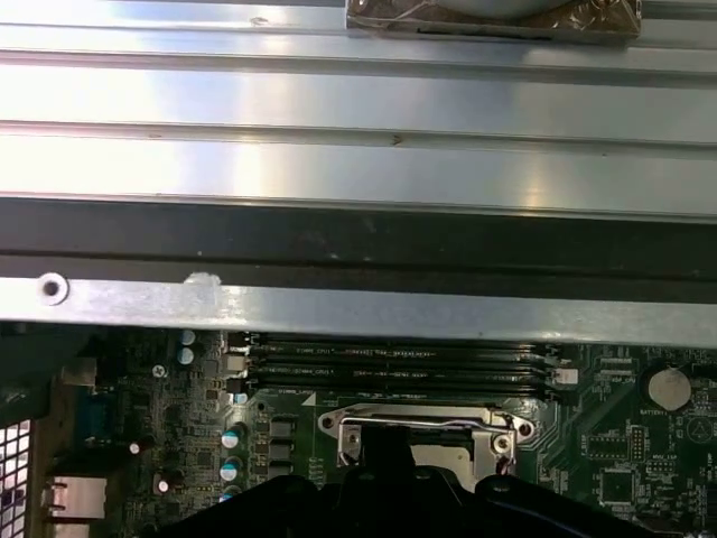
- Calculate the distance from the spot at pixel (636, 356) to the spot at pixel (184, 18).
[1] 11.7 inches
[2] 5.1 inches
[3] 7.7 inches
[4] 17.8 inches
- 1
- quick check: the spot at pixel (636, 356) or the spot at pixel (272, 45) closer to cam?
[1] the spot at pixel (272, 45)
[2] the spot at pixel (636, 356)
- 2
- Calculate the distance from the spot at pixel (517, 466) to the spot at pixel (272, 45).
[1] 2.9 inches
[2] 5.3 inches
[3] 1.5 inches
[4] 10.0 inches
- 4
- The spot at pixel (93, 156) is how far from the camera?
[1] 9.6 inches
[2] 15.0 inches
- 1
